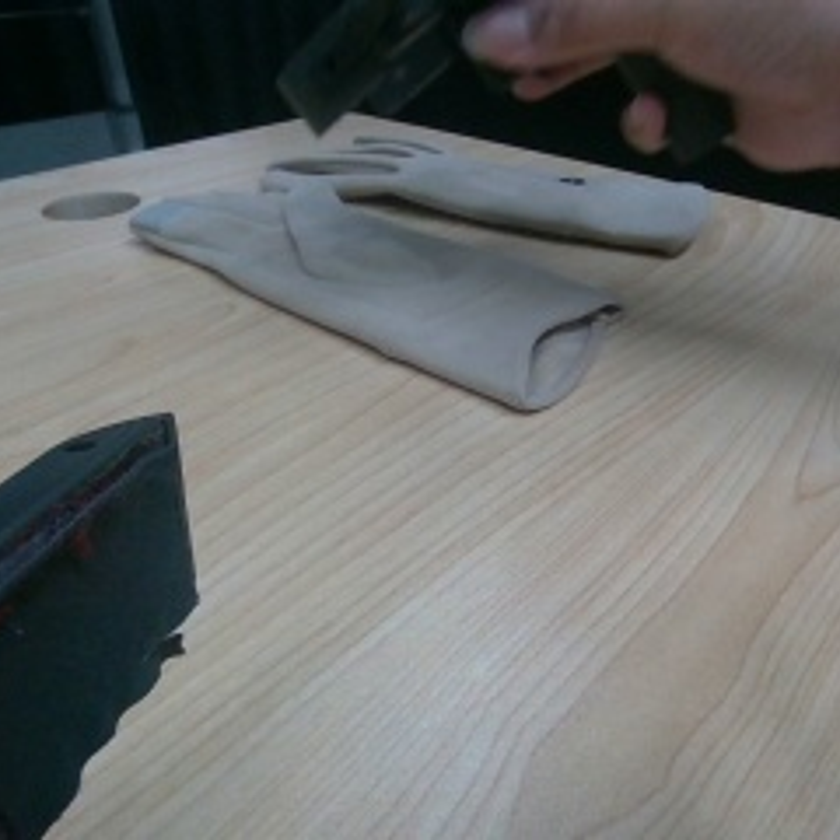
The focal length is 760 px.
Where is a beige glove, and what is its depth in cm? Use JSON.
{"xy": [631, 211], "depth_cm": 37.4}
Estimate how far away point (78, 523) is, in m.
0.07
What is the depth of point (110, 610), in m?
0.07
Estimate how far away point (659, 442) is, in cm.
23.0
